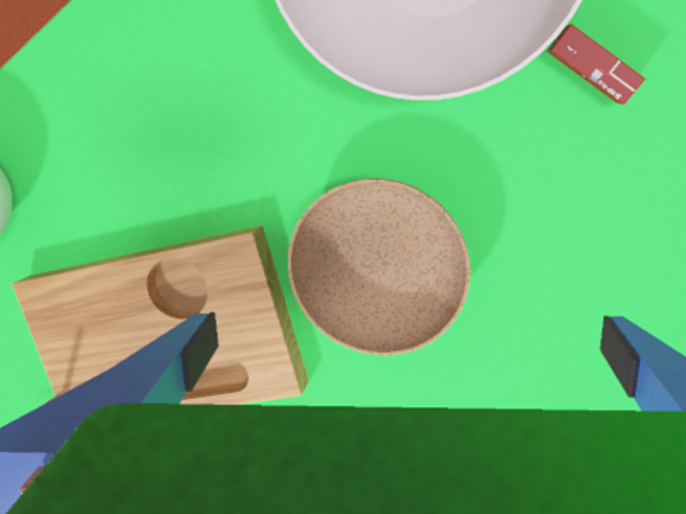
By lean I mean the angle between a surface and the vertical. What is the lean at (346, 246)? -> 90°
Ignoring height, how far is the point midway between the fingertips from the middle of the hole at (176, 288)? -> 20.6 cm
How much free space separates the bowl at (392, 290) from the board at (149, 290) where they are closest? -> 2.2 cm
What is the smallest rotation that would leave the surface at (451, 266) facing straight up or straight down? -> 41°
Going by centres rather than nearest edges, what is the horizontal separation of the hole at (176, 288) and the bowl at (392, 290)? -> 14.7 cm
